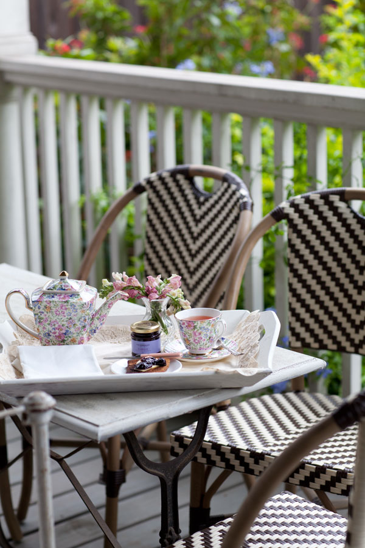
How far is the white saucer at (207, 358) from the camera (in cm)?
300.7
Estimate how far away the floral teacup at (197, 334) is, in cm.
300.7
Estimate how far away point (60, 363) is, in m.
2.96
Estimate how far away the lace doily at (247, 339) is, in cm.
303.0
